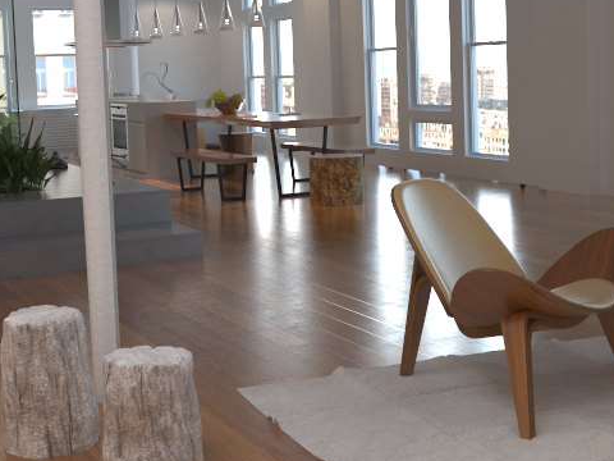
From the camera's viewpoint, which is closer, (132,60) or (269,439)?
(269,439)

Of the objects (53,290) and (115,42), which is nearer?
(53,290)

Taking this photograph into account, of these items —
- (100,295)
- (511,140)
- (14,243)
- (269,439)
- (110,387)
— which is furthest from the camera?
(511,140)

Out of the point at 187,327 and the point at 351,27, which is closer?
the point at 187,327

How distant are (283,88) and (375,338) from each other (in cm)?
1078

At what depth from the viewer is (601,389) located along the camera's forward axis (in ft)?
13.1

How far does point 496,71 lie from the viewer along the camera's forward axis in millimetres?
10886

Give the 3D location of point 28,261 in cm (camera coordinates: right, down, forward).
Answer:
(-163, 18, 670)

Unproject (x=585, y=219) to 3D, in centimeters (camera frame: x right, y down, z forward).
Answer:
(200, -8, 814)

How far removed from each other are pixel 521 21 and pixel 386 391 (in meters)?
6.98

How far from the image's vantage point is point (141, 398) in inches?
129

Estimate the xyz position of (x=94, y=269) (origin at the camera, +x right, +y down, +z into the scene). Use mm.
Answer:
(-746, 135, 4007)

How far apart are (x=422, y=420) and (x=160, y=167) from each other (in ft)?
29.5

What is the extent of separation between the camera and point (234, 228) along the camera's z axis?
8.33 meters

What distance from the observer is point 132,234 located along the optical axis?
7120mm

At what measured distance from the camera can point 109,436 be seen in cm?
337

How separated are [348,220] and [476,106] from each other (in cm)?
328

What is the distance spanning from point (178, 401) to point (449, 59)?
8781 millimetres

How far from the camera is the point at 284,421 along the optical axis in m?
3.75

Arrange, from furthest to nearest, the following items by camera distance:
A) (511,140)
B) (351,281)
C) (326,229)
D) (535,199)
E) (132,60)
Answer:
(132,60), (511,140), (535,199), (326,229), (351,281)

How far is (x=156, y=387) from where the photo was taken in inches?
130

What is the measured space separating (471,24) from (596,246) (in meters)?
7.41

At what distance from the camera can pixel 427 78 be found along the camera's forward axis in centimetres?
1203
